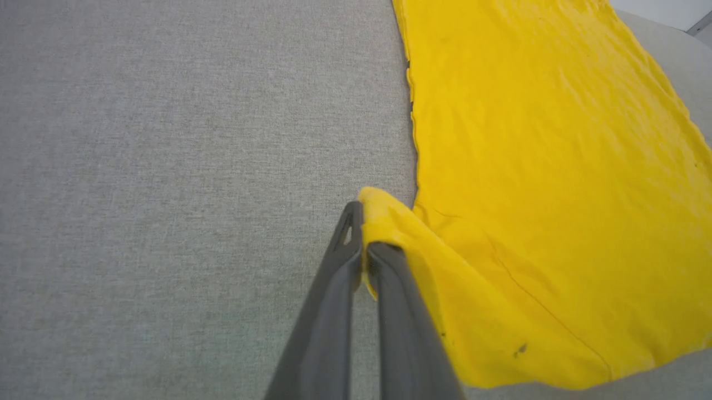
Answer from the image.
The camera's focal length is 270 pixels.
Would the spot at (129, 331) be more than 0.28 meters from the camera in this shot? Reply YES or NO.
NO

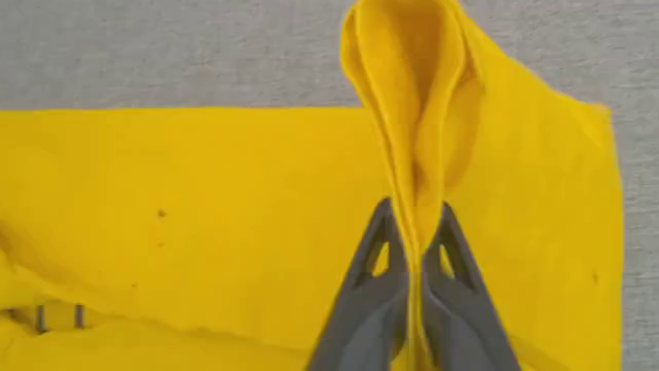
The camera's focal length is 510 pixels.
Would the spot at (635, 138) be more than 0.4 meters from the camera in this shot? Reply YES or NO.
NO

